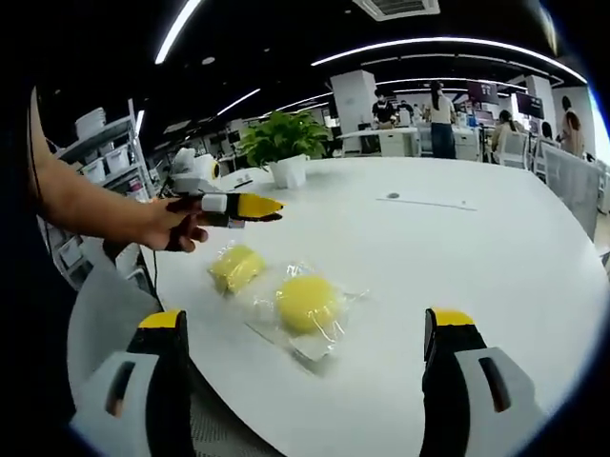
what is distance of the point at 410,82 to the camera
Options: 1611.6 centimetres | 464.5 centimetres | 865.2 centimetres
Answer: 464.5 centimetres
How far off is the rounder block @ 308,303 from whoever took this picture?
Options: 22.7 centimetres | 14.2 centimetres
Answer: 22.7 centimetres
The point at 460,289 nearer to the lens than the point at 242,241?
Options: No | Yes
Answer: Yes
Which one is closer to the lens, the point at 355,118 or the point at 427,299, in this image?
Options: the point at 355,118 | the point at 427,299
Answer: the point at 427,299
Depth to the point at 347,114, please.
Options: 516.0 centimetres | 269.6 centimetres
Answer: 516.0 centimetres
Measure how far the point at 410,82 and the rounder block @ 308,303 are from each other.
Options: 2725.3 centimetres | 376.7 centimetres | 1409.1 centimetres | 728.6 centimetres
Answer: 728.6 centimetres
